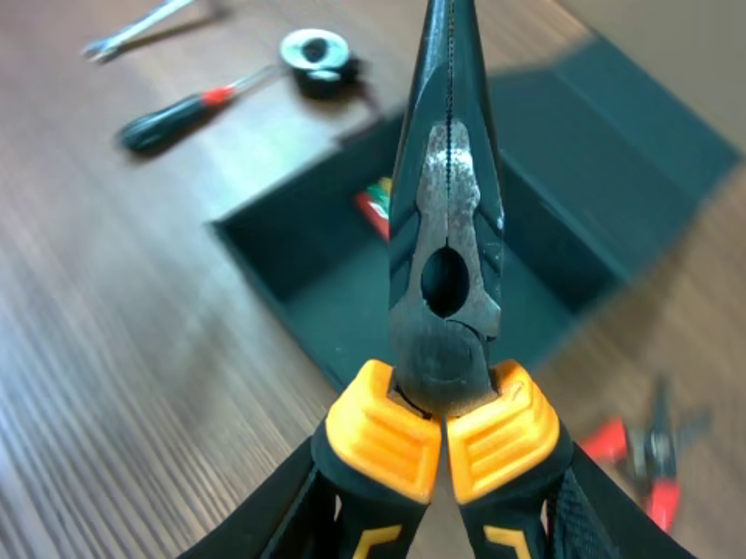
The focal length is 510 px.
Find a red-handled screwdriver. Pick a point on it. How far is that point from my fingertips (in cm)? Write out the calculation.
Where the fingertips would meet: at (441, 462), depth ~ 9.5 cm
Red-handled screwdriver: at (159, 129), depth ~ 40.0 cm
Forward = object depth - fingertip depth = 40.0 - 9.5 = 30.5 cm
Right of the fingertips ~ -22.7 cm
Down from the fingertips ~ -15.3 cm
Total distance = sqrt(forward**2 + right**2 + down**2) = sqrt(30.5**2 + (-22.7)**2 + (-15.3)**2) = 41.0 cm
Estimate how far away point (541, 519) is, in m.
0.078
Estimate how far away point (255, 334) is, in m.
0.365
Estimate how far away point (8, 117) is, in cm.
40.5
